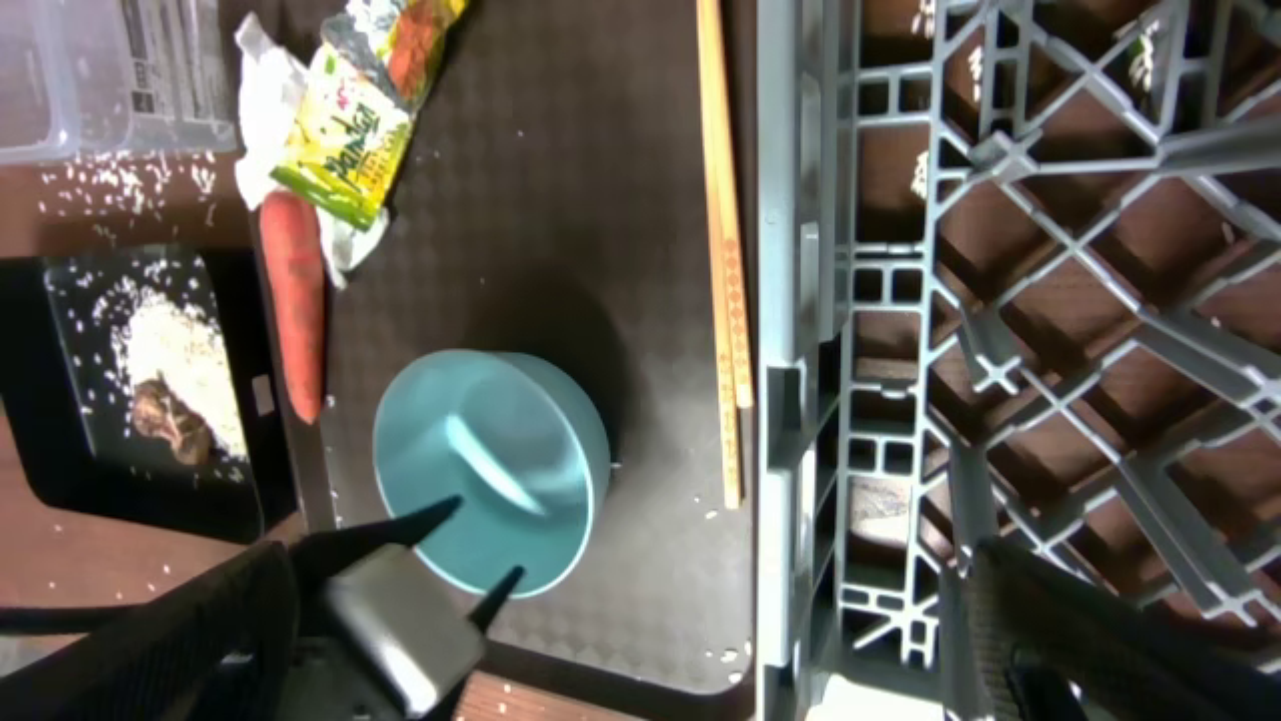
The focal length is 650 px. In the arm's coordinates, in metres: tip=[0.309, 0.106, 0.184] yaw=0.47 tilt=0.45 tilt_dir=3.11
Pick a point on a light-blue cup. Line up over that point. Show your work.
Light-blue cup: pixel (491, 439)
Going straight down, the gripper lands at: (770, 415)
Offset right in the image ~ -0.163 m
Offset up in the image ~ -0.061 m
Image right, in the arm's axes = (cos(yaw), sin(yaw)) = (cos(0.47), sin(0.47)) = (0.892, 0.453)
Image up, in the arm's axes = (-sin(yaw), cos(yaw)) = (-0.453, 0.892)
Move = offset right * image right + offset up * image up = -0.163 * (0.892, 0.453) + (-0.061) * (-0.453, 0.892) = (-0.118, -0.128) m
Target = tip + move = (0.309, 0.106) + (-0.118, -0.128) = (0.191, -0.022) m
Length of the move = sqrt((-0.118)**2 + (-0.128)**2) = 0.174 m
Lined up before moving (within 0.02 m)? 0.174 >= 0.02, so no
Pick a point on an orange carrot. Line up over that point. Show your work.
Orange carrot: pixel (287, 217)
Going straight down, the gripper lands at: (770, 415)
Offset right in the image ~ -0.269 m
Offset up in the image ~ 0.054 m
Image right, in the arm's axes = (cos(yaw), sin(yaw)) = (cos(0.47), sin(0.47)) = (0.892, 0.453)
Image up, in the arm's axes = (-sin(yaw), cos(yaw)) = (-0.453, 0.892)
Move = offset right * image right + offset up * image up = -0.269 * (0.892, 0.453) + 0.054 * (-0.453, 0.892) = (-0.264, -0.074) m
Target = tip + move = (0.309, 0.106) + (-0.264, -0.074) = (0.045, 0.032) m
Length of the move = sqrt((-0.264)**2 + (-0.074)**2) = 0.274 m
Lined up before moving (within 0.02 m)? 0.274 >= 0.02, so no
